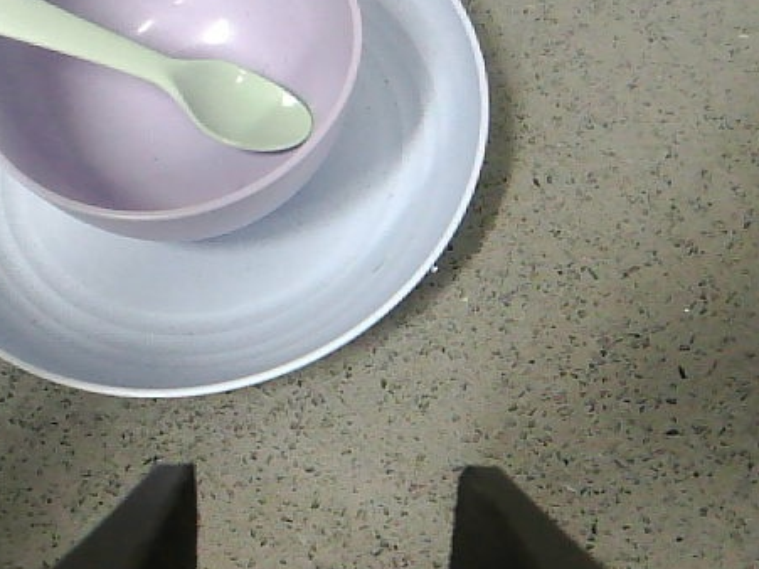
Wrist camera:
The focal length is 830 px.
Reaching the spoon at x=246, y=110 means the fingers travel 3.1 centimeters left, 3.0 centimeters up and 23.1 centimeters forward.
